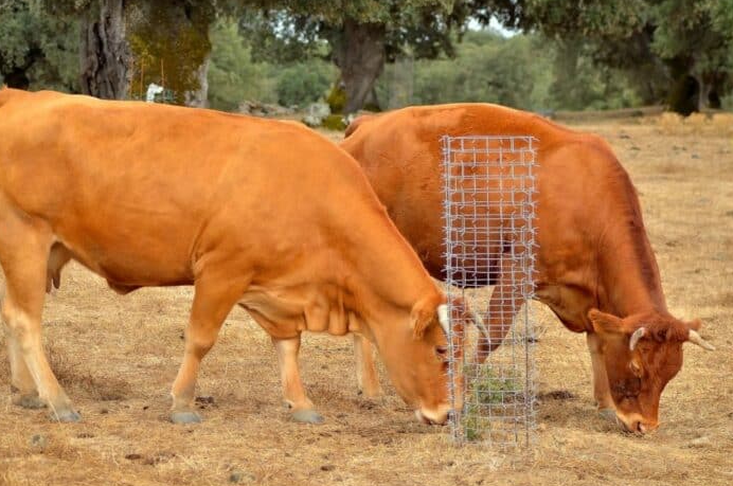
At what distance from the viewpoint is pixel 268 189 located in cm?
832

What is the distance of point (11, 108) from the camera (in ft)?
28.3

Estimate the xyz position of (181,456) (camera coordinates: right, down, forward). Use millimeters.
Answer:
(-1037, 1200, 7375)

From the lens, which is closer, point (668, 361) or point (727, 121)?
point (668, 361)

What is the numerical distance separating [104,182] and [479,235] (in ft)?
9.12

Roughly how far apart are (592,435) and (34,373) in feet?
11.6

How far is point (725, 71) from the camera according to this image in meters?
46.0

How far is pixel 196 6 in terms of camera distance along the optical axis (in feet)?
69.0

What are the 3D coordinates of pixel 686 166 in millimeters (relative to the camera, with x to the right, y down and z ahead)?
(6214, -1479, 25393)

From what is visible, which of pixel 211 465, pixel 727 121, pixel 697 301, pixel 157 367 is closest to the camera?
pixel 211 465

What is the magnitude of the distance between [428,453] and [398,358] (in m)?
0.91

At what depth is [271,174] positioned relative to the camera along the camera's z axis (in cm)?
837

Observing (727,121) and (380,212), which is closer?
(380,212)

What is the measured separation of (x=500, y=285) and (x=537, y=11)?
24.3 metres

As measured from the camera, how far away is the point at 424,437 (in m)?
7.87

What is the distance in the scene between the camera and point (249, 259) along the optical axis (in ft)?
27.2

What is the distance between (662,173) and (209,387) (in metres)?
16.8

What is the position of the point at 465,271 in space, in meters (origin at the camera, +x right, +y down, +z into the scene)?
(0.67, 0.19, 8.92)

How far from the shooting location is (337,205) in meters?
8.36

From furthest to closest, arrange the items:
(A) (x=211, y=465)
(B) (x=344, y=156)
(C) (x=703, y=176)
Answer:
1. (C) (x=703, y=176)
2. (B) (x=344, y=156)
3. (A) (x=211, y=465)

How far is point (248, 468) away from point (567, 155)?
3593 millimetres

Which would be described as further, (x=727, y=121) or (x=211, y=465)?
(x=727, y=121)

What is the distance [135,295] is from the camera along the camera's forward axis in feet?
41.9
